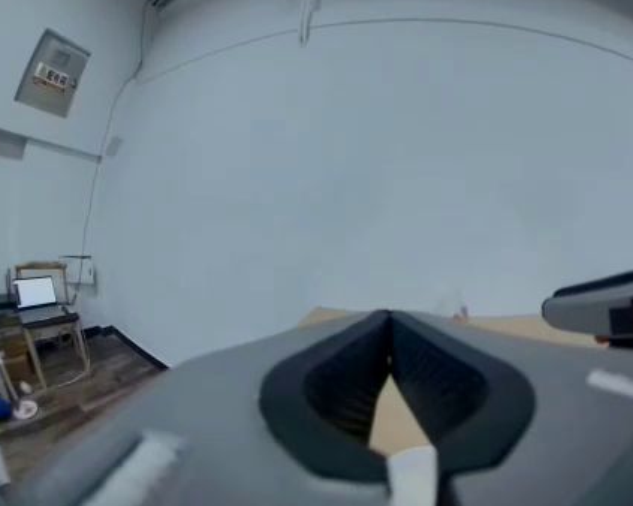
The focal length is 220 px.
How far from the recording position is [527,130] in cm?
53.6

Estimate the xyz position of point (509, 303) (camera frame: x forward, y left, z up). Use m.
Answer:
(0.660, -0.695, -0.228)

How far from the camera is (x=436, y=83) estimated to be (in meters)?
0.642

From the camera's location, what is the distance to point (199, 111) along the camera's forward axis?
107.2 cm

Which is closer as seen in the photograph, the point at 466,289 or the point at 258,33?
the point at 466,289

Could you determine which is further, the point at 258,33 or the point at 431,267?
the point at 258,33

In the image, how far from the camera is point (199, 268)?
113.8 cm

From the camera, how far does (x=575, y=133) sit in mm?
446

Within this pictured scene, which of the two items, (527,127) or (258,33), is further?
(258,33)

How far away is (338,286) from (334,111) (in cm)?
70.9

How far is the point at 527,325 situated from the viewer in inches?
22.72

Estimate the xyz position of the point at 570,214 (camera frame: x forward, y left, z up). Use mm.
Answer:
(519, -960, 91)

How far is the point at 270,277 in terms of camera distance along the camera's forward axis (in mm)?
992

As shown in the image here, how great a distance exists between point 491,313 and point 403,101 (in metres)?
0.904

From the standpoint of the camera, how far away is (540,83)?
0.462 m

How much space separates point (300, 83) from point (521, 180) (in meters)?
1.033

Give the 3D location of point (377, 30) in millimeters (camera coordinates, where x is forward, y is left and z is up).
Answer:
(687, -221, 994)

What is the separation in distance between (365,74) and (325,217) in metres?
0.637

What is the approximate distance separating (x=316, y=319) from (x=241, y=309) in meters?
0.421

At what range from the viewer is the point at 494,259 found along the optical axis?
0.664 m

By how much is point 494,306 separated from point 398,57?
109.8cm
